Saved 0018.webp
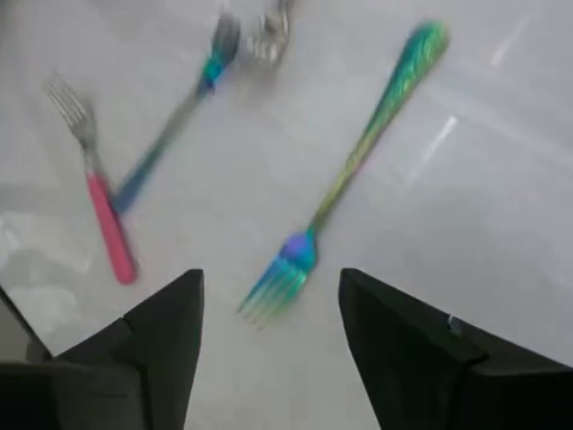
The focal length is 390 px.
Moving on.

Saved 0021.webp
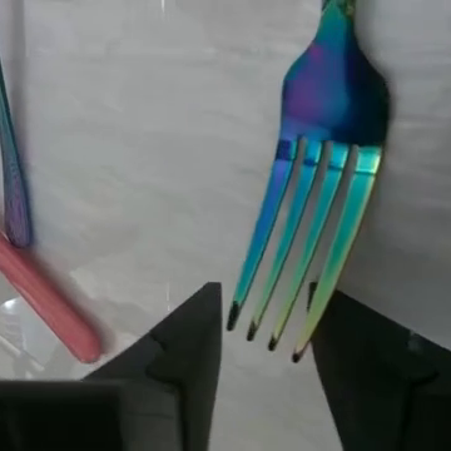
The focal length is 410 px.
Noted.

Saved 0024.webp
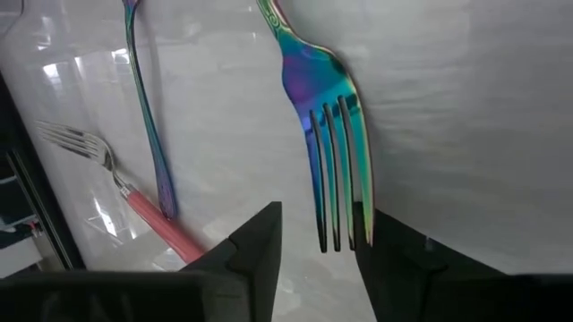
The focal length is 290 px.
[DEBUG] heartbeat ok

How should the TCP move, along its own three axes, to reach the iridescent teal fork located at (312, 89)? 2 mm to the left, 45 mm up, 1 mm back
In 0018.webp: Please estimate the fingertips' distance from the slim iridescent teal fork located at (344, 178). ~145 mm
